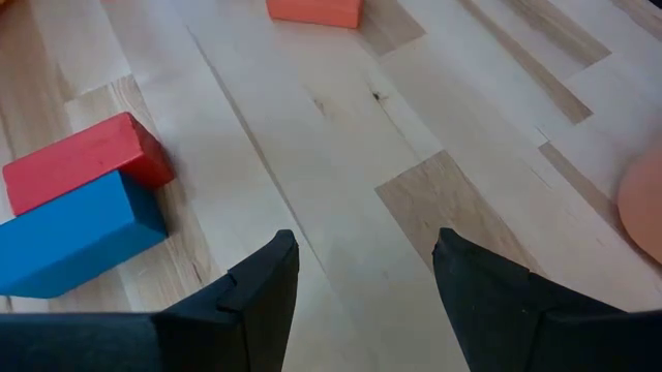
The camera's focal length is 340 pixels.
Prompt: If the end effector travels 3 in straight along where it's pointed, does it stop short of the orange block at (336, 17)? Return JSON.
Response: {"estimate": true}

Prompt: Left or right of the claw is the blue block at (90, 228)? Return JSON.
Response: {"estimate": "left"}

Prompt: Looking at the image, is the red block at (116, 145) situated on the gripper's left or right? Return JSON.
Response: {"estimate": "left"}

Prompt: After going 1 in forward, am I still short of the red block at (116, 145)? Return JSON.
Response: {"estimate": true}

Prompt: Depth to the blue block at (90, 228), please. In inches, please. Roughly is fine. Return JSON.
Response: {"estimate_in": 6}

